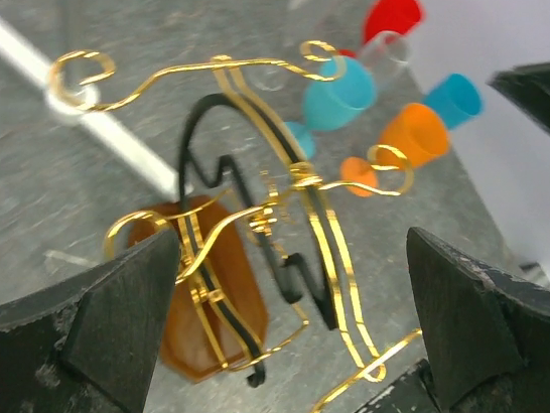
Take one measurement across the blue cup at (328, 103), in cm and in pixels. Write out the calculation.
Physical size ≈ 10.9 cm
Endpoints: (305, 123), (367, 72)
Size in the image = √((367 - 305)² + (123 - 72)²) = 80 px
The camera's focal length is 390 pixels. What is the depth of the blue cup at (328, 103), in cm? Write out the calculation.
Depth = focal length × physical size / size in the image = 390 × 10.9 / 80 = 53.1 cm
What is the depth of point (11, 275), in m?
0.406
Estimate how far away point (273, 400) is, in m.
0.475
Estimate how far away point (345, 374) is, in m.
0.530
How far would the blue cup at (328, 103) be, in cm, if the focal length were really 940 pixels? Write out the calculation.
Depth = focal length × physical size / size in the image = 940 × 10.9 / 80 = 128.1 cm
